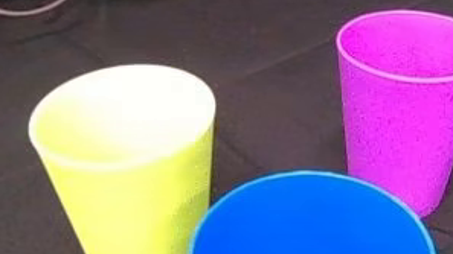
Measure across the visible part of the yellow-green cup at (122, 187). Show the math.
Actual span ≈ 5.3 cm
Endpoints: (67, 214), (211, 147)
Span in pixels = √((211 − 67)² + (214 − 147)²) = 159 px
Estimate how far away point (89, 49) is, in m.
0.419
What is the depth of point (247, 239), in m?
0.180
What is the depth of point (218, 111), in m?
0.353
